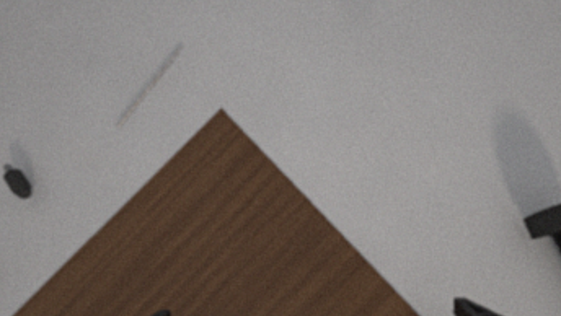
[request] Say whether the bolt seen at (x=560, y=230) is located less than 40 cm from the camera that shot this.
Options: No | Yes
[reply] Yes
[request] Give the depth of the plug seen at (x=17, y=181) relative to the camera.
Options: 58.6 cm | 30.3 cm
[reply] 30.3 cm
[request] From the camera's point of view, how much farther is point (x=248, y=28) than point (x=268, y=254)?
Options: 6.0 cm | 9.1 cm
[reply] 6.0 cm
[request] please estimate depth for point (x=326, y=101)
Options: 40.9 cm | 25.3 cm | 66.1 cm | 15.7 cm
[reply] 25.3 cm
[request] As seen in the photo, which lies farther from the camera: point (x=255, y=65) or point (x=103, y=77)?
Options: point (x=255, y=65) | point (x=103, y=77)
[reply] point (x=103, y=77)
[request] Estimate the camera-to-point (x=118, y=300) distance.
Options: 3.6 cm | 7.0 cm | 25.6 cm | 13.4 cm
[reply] 25.6 cm
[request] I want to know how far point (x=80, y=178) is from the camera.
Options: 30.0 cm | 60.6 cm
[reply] 30.0 cm
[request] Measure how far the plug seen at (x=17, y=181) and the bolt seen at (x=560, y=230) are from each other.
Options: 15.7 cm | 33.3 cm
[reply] 33.3 cm
